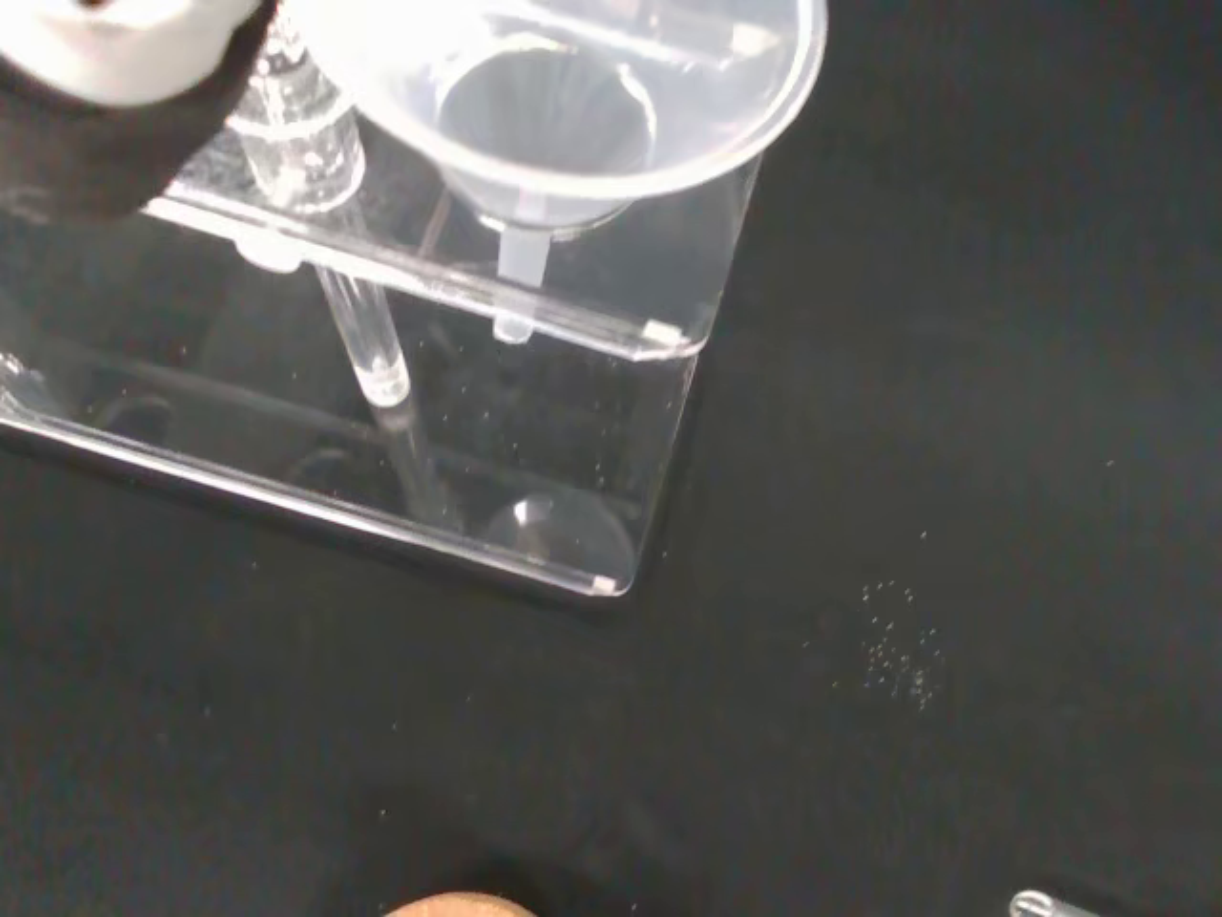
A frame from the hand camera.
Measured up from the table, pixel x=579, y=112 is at 7.4 inches.
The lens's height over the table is 14.8 inches.
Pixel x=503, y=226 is 7.0 inches above the table.
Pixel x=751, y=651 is 0.0 inches above the table.
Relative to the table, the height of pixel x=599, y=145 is 7.5 inches.
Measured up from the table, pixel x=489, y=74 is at 7.4 inches.
